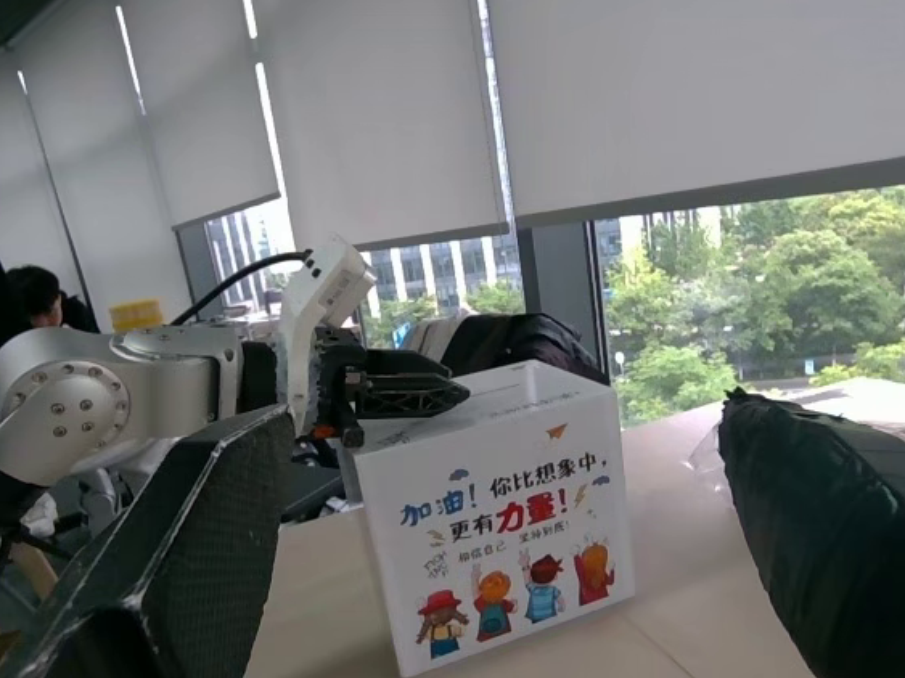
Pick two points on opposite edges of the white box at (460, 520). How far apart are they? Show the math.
Real span ~ 14.8 cm
Edge pixels: (372, 540), (625, 484)
Span in the image = sqrt((625 - 372)**2 + (540 - 484)**2) = 259 px
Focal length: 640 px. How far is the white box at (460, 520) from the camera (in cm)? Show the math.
Depth = focal length * real span / span in the image = 640 * 14.8 / 259 = 36.6 cm
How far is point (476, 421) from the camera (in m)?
0.335
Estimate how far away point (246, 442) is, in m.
0.079
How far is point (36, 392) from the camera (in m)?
0.275
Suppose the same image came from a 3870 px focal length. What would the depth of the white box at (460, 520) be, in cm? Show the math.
Depth = focal length * real span / span in the image = 3870 * 14.8 / 259 = 221.1 cm
